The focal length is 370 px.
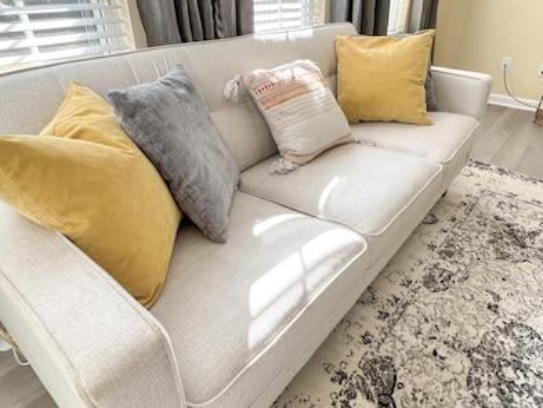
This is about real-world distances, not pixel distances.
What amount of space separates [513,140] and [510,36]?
1146 mm

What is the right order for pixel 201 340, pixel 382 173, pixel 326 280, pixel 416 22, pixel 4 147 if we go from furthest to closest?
1. pixel 416 22
2. pixel 382 173
3. pixel 326 280
4. pixel 201 340
5. pixel 4 147

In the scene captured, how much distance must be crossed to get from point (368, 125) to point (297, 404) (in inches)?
50.7

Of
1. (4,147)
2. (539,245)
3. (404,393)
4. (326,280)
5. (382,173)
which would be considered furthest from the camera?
(539,245)

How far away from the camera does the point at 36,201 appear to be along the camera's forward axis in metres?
0.67

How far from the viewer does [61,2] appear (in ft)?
4.26

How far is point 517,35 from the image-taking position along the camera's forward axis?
3160 millimetres

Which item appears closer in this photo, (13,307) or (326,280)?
(13,307)

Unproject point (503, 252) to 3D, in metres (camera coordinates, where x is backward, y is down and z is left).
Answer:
(-1.66, 0.21, -1.04)

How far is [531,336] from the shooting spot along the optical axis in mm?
1276

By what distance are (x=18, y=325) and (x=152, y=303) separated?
0.26 metres

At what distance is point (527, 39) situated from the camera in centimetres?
312

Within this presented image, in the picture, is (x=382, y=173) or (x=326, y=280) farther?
(x=382, y=173)

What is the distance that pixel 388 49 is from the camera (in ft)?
5.70

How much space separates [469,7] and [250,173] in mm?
3173

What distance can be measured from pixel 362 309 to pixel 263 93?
892mm

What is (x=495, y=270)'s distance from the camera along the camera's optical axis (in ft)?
5.12

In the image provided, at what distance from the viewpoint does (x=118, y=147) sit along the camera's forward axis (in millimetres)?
844

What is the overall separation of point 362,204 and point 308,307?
1.47 feet

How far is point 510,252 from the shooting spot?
1.66 m

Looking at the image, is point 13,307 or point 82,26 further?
point 82,26

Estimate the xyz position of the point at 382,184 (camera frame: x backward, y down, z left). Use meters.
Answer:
(-1.28, -0.07, -0.39)

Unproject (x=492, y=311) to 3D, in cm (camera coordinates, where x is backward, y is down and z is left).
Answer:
(-137, 39, -82)
